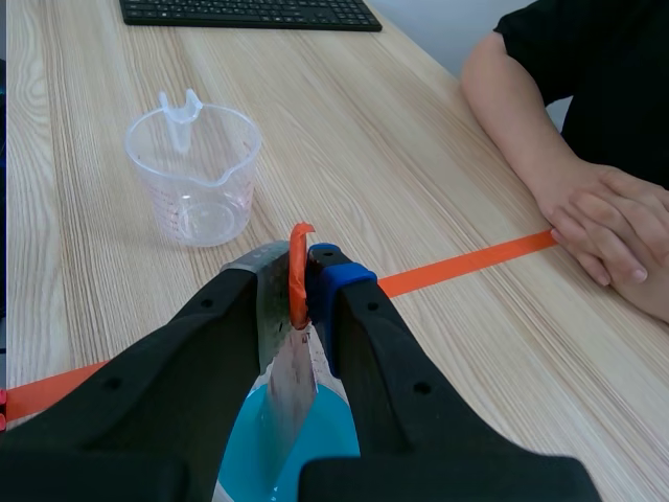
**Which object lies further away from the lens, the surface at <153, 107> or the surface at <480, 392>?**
the surface at <153, 107>

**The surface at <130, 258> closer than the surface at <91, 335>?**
no

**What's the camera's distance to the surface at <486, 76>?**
54.8 cm

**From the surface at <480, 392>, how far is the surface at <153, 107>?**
43.9 cm

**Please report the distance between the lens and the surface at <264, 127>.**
47.1 cm

